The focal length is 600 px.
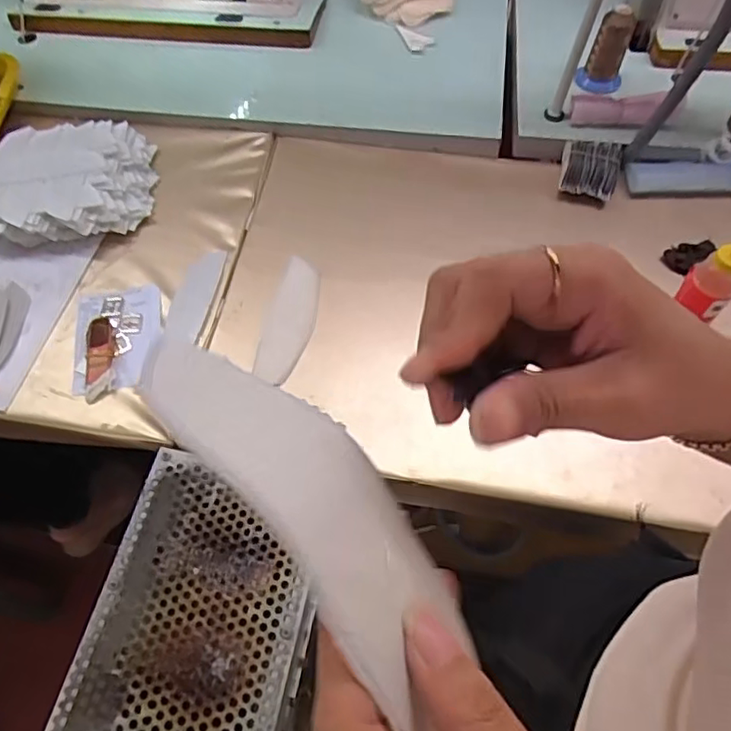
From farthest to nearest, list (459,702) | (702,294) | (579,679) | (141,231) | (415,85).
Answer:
(415,85) → (141,231) → (702,294) → (579,679) → (459,702)

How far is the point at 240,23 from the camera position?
988 millimetres

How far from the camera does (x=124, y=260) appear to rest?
782 mm

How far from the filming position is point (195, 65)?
3.390ft

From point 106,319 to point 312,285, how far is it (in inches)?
10.23

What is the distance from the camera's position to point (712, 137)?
862 millimetres

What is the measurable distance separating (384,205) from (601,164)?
294 mm

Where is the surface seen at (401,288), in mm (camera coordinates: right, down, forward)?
(45, -100, 774)

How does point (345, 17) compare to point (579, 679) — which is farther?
point (345, 17)

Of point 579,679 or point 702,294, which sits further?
point 702,294

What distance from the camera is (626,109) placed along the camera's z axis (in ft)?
2.883

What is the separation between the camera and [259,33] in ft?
3.238

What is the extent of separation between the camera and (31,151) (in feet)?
2.639

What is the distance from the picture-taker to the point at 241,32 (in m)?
0.986

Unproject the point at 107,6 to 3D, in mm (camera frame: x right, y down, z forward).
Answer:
(-461, -642, 1040)

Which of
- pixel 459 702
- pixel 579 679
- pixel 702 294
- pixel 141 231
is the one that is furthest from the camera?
pixel 141 231

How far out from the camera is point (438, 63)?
1009 mm

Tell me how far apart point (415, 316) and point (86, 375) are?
40.2cm

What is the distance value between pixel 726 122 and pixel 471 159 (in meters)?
0.363

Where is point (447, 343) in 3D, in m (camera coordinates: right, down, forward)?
(0.025, -0.007, 0.184)

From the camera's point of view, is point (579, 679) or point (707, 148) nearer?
point (579, 679)

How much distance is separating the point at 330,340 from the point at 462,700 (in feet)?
1.876

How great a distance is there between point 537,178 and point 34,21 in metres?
0.905
